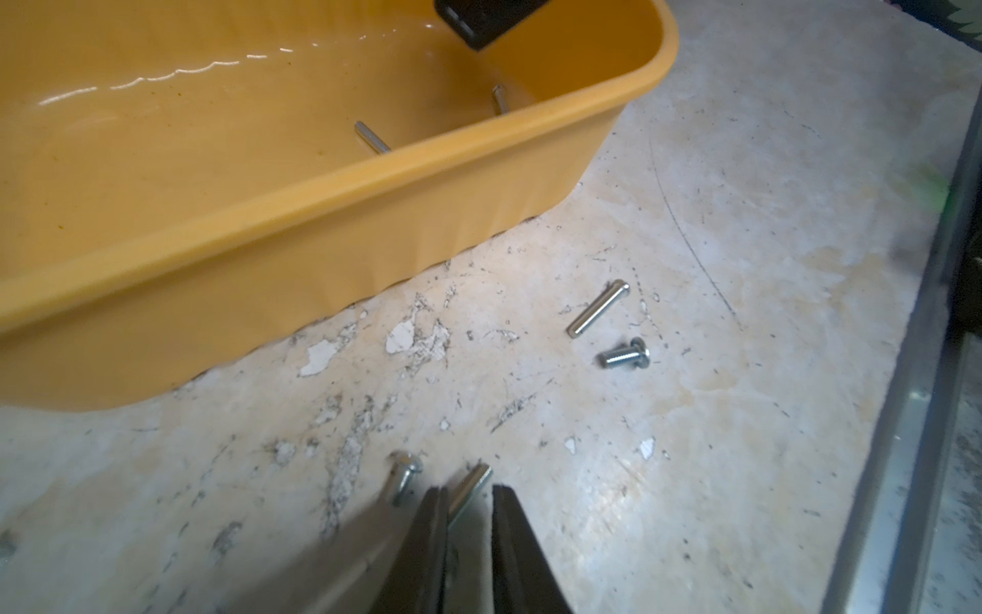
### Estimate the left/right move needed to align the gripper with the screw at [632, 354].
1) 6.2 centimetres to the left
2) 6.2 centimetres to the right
2)

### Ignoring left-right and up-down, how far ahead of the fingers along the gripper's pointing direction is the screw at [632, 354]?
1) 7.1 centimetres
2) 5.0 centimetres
2)

